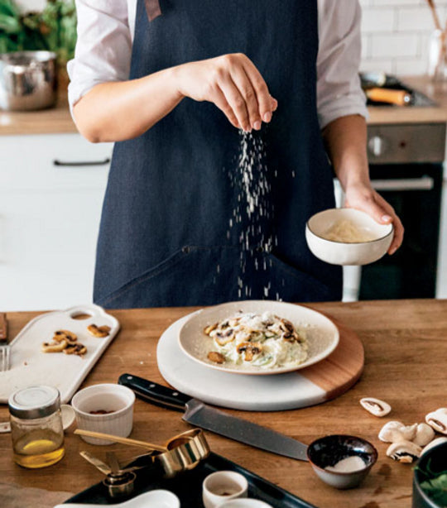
**how far is the small glass bottle @ [36, 426] from the white plate of pasta @ [258, 337] in real life
Give it in feet. Tell me briefly.**
About 1.3 feet.

**how far is the spot at [412, 318] from the creamy pasta @ [257, 341] in real life
Give it in feet. Tell me briefly.**
About 1.0 feet.

**how far is the chef's knife @ [214, 419] from the white ceramic bowl @ [343, 248] in real life
Give it in feet. Tell me briefly.**
About 1.2 feet.

**how far is the spot at [213, 93] from the spot at [294, 9] in real life
Give it in feet. Tell me briefly.**
About 1.4 feet.

**What is the depth value of the white plate of pasta @ [258, 337] (feet)? Tell me briefly.**
Depth: 5.6 feet.

